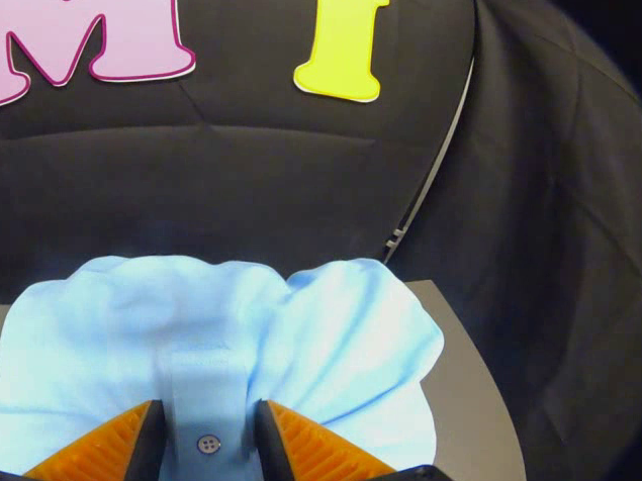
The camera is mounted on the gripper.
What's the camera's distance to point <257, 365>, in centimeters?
I'd say 13.5 centimeters.
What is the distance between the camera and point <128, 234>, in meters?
0.499 meters.
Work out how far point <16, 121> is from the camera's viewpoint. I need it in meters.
It's roughly 0.292 meters from the lens.
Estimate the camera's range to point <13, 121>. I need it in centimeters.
I'd say 28.9 centimeters.
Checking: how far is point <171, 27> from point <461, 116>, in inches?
I get 21.9 inches.
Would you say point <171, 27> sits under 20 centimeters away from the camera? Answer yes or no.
No.
